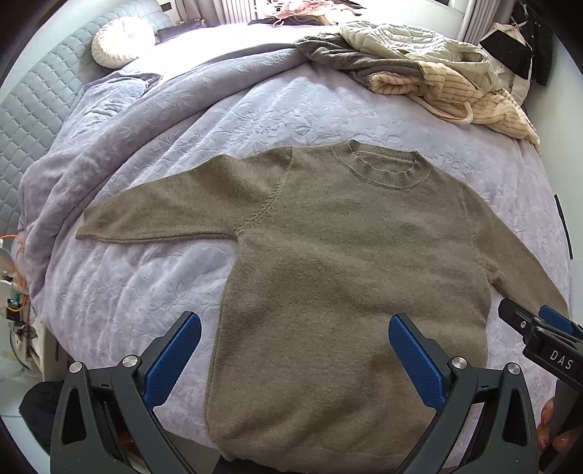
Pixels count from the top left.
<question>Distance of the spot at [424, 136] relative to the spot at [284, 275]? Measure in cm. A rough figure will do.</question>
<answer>40 cm</answer>
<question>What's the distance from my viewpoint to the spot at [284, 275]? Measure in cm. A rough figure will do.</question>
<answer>30 cm</answer>
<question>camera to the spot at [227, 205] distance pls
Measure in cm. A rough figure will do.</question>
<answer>35 cm</answer>
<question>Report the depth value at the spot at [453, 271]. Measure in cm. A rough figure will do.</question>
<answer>28 cm</answer>
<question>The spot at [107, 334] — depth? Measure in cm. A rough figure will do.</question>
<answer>28 cm</answer>
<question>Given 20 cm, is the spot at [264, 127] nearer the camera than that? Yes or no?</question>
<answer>no</answer>
